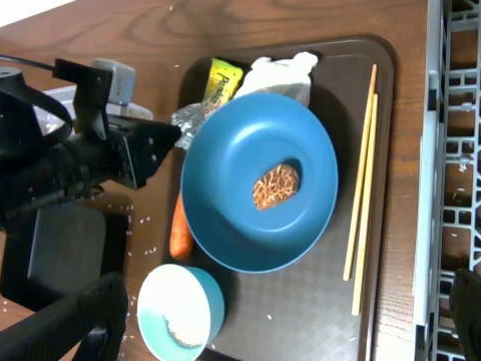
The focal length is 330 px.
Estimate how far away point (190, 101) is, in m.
0.476
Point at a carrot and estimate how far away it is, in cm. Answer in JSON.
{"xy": [180, 241], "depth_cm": 43.2}
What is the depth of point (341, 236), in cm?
36.3
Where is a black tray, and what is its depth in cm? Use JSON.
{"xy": [299, 295], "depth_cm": 37.8}
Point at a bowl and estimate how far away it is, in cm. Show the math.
Location: (264, 131)
Edge pixels: (259, 93), (259, 272)
Apparent size = 272 − 93 = 179 px
True size ≈ 20.1 cm
Depth = focal length × true size / apparent size = 330 × 20.1 / 179 = 37.1 cm
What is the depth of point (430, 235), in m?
0.238
